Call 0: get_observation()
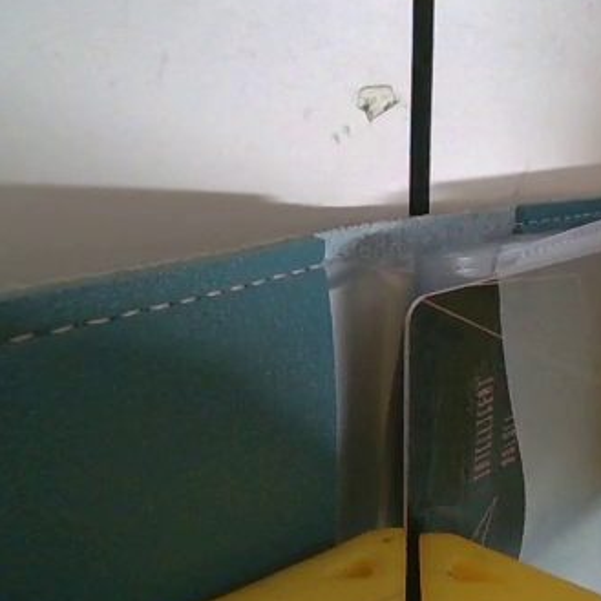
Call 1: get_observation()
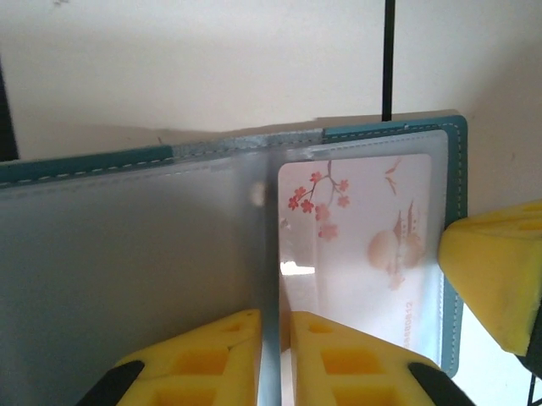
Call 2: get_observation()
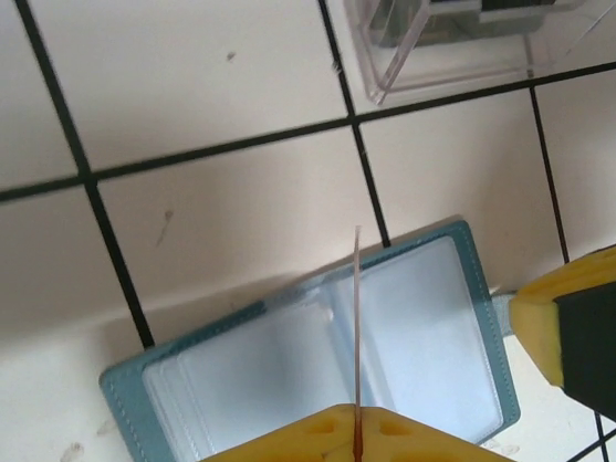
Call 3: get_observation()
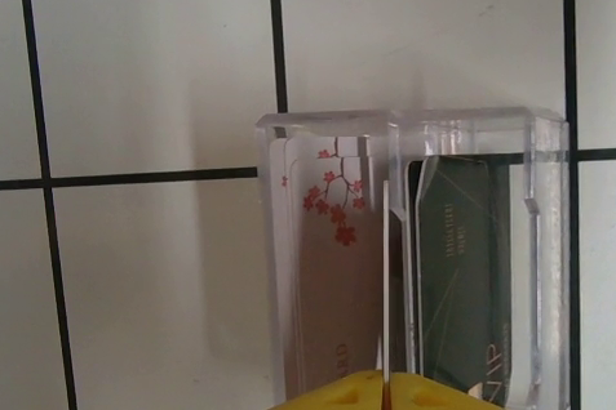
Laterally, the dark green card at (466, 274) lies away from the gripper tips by 2cm to the right.
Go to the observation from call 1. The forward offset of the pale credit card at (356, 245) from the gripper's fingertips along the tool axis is 2cm.
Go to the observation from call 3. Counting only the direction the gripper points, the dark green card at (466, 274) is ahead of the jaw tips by 6cm.
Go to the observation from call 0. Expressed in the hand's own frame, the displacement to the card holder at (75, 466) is 3cm to the left, 3cm up and 2cm back.
